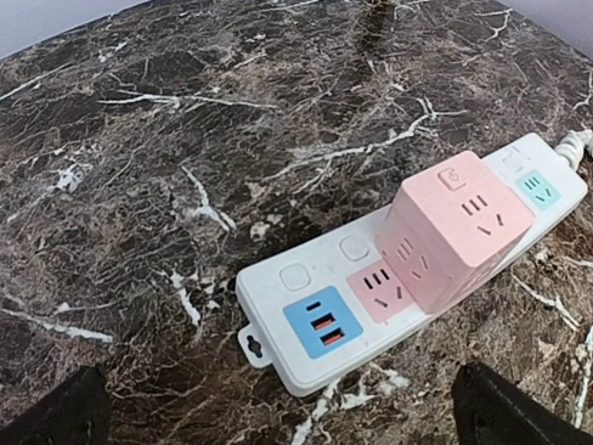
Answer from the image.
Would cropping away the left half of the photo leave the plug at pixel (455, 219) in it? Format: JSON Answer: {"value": "yes"}
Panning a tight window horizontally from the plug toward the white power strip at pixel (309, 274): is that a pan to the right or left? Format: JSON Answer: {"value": "left"}
